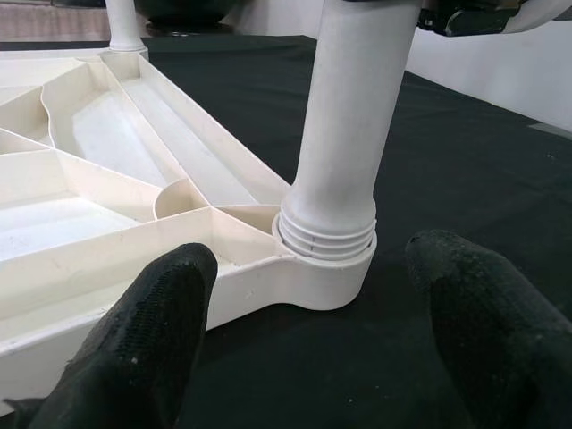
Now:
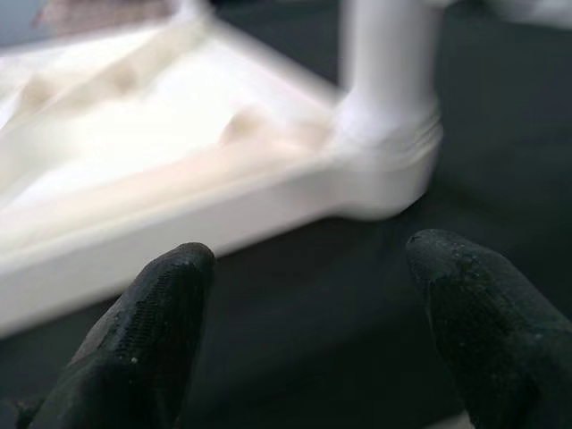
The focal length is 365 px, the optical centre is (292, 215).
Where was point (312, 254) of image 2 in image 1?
[245, 360]
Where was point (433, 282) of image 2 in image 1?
on the gripper
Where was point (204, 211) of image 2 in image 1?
hidden
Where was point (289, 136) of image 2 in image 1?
[227, 219]
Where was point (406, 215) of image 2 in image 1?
[345, 312]
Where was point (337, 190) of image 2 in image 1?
[277, 287]
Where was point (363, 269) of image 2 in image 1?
[301, 381]
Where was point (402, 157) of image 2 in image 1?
[347, 260]
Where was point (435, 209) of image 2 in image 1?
[374, 305]
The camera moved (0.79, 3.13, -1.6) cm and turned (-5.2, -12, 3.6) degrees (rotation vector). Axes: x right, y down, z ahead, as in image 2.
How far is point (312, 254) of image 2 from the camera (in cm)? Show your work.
In image 1: (245, 360)
Lens distortion: small
With the camera's turn undone = (245, 360) rotated by (5.2, 12, -3.6) degrees = (330, 323)
Shift in y = 323 - 254 = 69 px
Pixels from centre = 323 - 215 = 108 px
Depth = (focal length * move down - pixels from centre * move ahead) / shift = (365 * 3.13 - 108 * (-1.6)) / 69 = (1142.45 - (-172.8)) / 69 = 1315.25 / 69 = 19.1 cm
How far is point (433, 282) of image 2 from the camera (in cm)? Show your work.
In image 1: it moves with the camera, so can't triangulate
Depth by eye ≈ 8.3 cm
